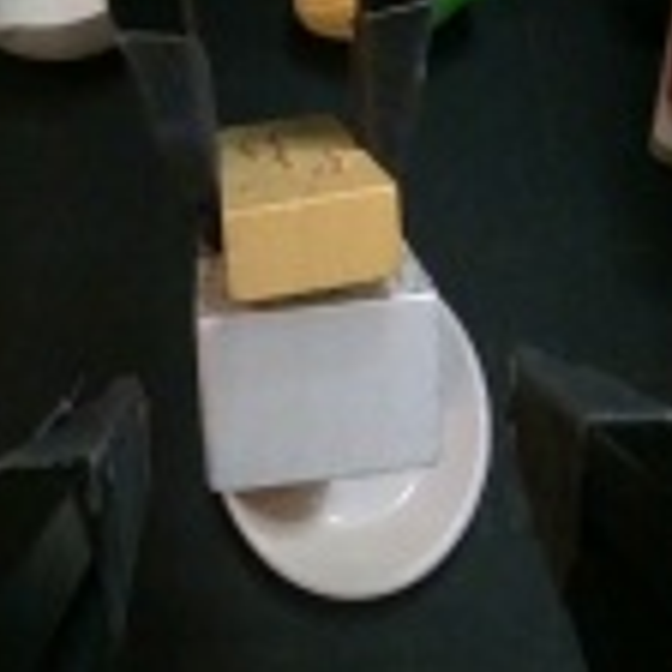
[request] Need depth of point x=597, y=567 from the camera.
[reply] approximately 4.9 in
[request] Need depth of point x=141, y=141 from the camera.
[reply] approximately 15.4 in
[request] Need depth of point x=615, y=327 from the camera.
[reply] approximately 14.2 in
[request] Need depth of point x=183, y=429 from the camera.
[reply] approximately 13.4 in
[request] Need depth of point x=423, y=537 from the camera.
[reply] approximately 12.6 in
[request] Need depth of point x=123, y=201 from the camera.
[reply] approximately 14.9 in
